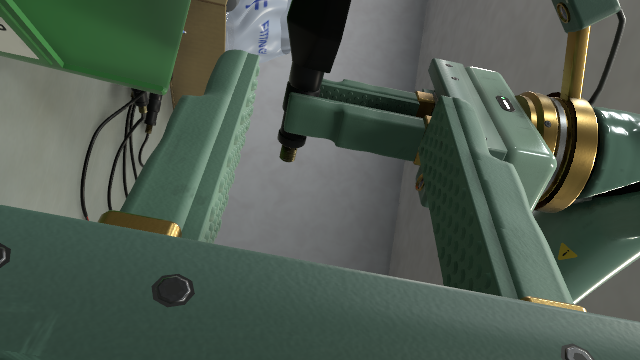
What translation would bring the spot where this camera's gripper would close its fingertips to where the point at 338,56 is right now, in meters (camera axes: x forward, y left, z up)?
(9.130, -0.325, 2.191)

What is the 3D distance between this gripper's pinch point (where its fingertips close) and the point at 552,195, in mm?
183

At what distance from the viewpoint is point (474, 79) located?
1.026ft

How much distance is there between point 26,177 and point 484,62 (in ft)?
20.856

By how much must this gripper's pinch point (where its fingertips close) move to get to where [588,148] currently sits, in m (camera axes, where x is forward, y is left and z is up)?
(0.119, -0.133, -0.005)

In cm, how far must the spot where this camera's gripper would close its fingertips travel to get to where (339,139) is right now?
12.7

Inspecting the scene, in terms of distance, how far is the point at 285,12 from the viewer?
1076 millimetres

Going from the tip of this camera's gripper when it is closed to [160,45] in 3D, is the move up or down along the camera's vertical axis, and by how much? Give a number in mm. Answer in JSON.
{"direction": "up", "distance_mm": 59}

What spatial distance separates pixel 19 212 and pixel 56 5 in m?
0.289

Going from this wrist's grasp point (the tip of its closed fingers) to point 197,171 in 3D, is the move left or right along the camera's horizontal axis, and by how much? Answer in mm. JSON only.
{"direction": "left", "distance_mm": 30}

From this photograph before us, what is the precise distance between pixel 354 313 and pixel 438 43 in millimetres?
8835

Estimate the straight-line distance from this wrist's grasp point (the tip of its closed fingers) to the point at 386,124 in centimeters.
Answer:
12.5

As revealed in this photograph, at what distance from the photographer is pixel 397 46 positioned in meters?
9.481

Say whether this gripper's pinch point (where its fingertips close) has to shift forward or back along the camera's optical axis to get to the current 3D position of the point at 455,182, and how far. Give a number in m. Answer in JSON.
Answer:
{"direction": "back", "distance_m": 0.030}

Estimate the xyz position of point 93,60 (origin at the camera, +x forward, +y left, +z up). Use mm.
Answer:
(302, 132, 70)

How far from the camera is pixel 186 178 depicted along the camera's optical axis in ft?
0.308

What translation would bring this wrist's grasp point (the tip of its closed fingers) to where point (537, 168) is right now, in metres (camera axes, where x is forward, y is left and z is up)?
(0.095, -0.096, -0.016)

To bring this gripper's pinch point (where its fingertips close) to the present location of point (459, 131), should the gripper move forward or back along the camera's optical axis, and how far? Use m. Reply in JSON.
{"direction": "back", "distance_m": 0.019}

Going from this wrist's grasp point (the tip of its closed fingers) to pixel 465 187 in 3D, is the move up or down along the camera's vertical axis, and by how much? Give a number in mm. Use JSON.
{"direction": "down", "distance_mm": 24}

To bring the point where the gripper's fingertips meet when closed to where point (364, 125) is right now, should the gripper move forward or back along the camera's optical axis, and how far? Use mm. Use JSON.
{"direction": "forward", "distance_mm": 122}
